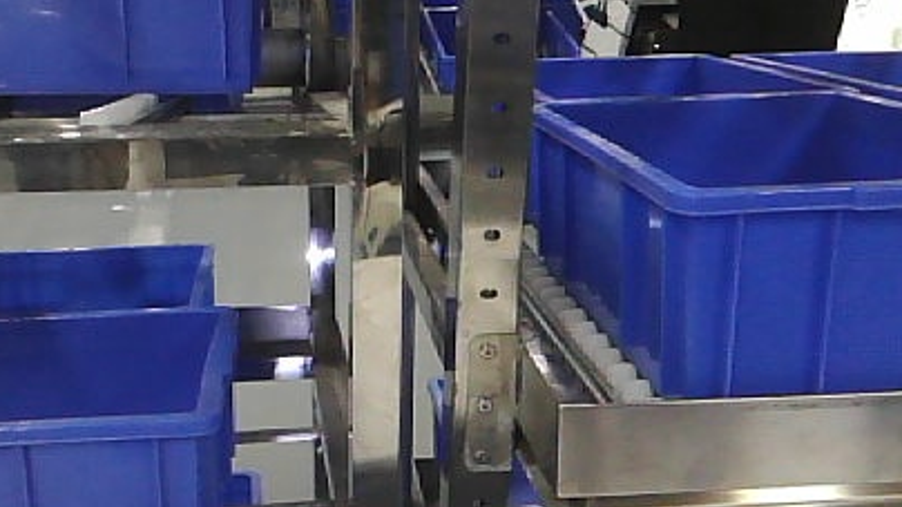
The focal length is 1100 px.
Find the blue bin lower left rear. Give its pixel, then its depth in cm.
(68, 280), 157.1 cm
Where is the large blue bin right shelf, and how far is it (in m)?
(782, 237), 0.745 m
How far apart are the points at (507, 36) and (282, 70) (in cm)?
75.6
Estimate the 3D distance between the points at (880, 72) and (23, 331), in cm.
132.3
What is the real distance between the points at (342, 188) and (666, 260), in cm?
23.1
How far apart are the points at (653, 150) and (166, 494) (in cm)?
63.0
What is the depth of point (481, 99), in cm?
78.5
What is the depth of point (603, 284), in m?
0.953
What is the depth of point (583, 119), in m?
1.147
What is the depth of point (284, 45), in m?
1.460
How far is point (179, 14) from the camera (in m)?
1.123
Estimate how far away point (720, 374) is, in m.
0.766
